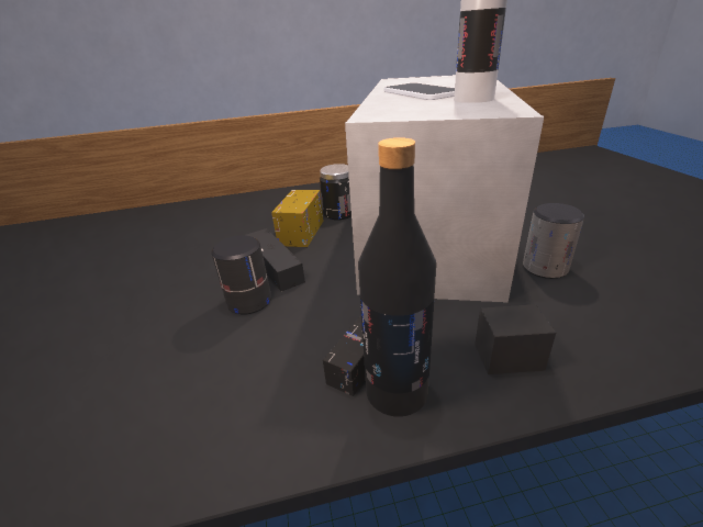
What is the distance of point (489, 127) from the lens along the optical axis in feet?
1.532

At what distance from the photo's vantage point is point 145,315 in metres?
0.628

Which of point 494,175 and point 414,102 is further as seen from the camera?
point 414,102

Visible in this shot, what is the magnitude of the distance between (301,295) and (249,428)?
0.832 feet

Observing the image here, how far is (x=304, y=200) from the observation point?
80.5 centimetres

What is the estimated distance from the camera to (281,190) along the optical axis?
1089mm

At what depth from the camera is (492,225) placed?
0.534 metres

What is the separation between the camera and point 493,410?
1.426 ft

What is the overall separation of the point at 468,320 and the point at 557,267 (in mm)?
192

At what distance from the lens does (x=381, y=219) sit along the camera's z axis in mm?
337

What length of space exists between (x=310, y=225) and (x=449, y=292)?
0.337 m

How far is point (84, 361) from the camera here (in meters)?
0.545

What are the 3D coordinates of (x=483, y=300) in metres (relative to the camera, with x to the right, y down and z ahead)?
(0.211, 0.059, 0.603)

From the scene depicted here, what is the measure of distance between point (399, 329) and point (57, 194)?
1.055 meters

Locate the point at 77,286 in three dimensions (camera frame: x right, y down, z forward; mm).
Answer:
(-522, 43, 720)

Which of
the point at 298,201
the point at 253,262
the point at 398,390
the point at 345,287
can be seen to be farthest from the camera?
the point at 298,201

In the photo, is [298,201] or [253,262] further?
[298,201]
